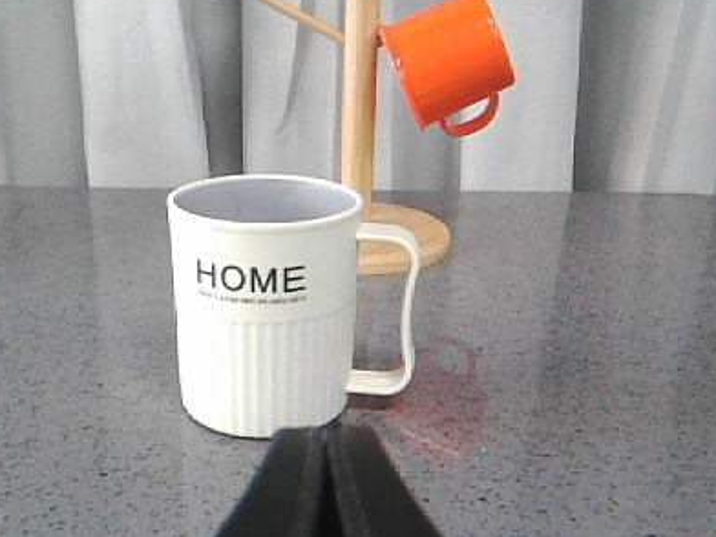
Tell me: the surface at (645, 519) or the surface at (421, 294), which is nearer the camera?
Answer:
surface at (645, 519)
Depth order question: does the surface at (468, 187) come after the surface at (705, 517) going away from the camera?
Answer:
yes
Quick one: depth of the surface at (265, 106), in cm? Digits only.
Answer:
73.7
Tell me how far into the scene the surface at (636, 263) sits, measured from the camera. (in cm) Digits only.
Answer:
60.2
